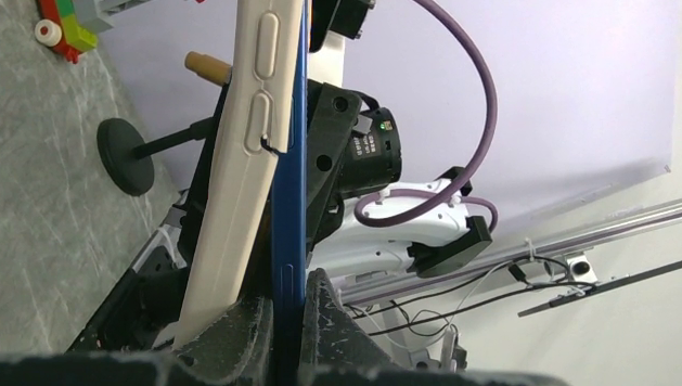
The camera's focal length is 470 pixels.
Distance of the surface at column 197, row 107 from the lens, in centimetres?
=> Looks like 75.5 centimetres.
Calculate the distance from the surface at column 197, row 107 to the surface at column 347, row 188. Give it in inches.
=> roughly 19.8 inches
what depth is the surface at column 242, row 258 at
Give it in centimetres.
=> 10.5 centimetres or so.
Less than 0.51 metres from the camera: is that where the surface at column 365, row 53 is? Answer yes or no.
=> no
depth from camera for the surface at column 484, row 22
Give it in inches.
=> Estimated at 29.8 inches.
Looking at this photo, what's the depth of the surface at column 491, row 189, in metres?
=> It's roughly 0.885 metres from the lens.
